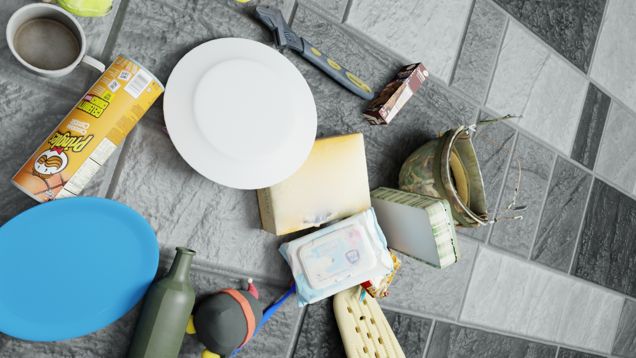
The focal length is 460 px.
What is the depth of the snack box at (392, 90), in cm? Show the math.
Edge pixels: (422, 63), (370, 124)
Actual span across the line of sight ≈ 15.6 cm
Span in the image = √((422 − 370)² + (124 − 63)²) = 80 px
Distance = focal length × actual span / span in the image = 460 × 15.6 / 80 = 89.7 cm
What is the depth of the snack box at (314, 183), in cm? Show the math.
Edge pixels: (257, 196), (367, 171)
Actual span across the line of sight ≈ 19.6 cm
Span in the image = √((367 − 257)² + (196 − 171)²) = 113 px
Distance = focal length × actual span / span in the image = 460 × 19.6 / 113 = 79.8 cm
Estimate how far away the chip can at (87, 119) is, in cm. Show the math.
Edge pixels: (146, 68), (33, 198)
Actual span across the line of sight ≈ 23.3 cm
Span in the image = √((146 − 33)² + (198 − 68)²) = 172 px
Distance = focal length × actual span / span in the image = 460 × 23.3 / 172 = 62.3 cm
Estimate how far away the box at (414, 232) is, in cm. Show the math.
Edge pixels: (370, 192), (459, 258)
Actual span across the line of sight ≈ 20.0 cm
Span in the image = √((459 − 370)² + (258 − 192)²) = 111 px
Distance = focal length × actual span / span in the image = 460 × 20.0 / 111 = 82.9 cm
